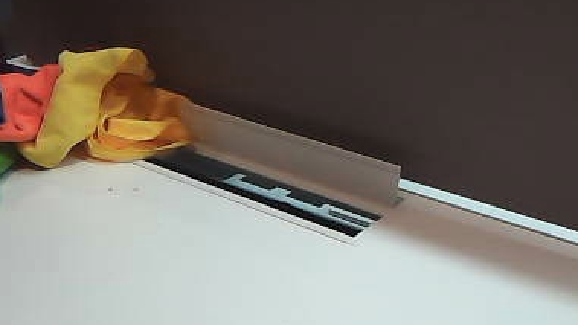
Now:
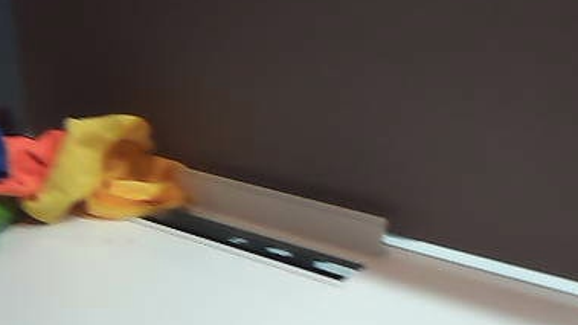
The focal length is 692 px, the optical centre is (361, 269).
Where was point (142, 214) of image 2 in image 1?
[147, 156]
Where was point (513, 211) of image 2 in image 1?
[538, 162]
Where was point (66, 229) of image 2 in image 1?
[68, 175]
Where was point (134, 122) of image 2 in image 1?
[132, 55]
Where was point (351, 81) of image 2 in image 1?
[365, 15]
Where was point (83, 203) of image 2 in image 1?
[84, 145]
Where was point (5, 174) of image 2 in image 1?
[0, 119]
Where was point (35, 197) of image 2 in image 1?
[34, 142]
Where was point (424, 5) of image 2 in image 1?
out of view
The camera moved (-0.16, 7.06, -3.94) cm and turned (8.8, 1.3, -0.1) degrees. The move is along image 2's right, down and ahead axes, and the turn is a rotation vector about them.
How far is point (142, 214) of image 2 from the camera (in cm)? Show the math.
Match in image 1: (147, 156)
Lens distortion: small
Corrected for the turn = (147, 156) rotated by (-8.8, -1.3, 0.1) degrees = (133, 262)
Disparity in y = 262 − 214 = 48 px
Pixels from centre = 262 − 269 = -7 px
Depth = (focal length × move down − pixels from centre × move ahead) / disparity = (692 × 7.06 − (-7) × (-3.94)) / 48 = (4885.52 − 27.58) / 48 = 4857.94 / 48 = 101.2 cm
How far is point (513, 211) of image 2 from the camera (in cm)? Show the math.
Match in image 1: (538, 162)
Lens distortion: small
Corrected for the turn = (538, 162) rotated by (-8.8, -1.3, 0.1) degrees = (519, 270)
Disparity in y = 270 − 211 = 59 px
Pixels from centre = 270 − 269 = 1 px
Depth = (focal length × move down − pixels from centre × move ahead) / disparity = (692 × 7.06 − 1 × (-3.94)) / 59 = (4885.52 − (-3.94)) / 59 = 4889.46 / 59 = 82.9 cm
